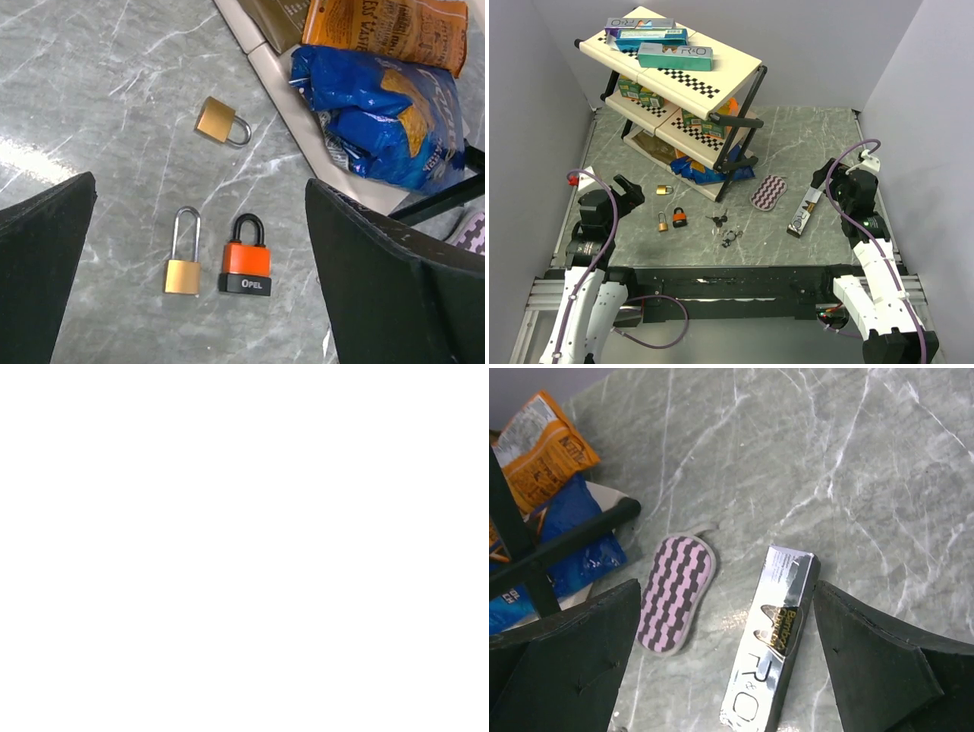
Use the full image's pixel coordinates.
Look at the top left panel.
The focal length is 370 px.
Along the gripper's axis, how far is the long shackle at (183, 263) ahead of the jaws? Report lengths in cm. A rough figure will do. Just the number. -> 4
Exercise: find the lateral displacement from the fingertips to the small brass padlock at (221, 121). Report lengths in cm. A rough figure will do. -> right 1
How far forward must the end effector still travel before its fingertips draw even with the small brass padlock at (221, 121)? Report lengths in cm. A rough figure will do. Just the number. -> 16
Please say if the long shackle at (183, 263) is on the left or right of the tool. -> left
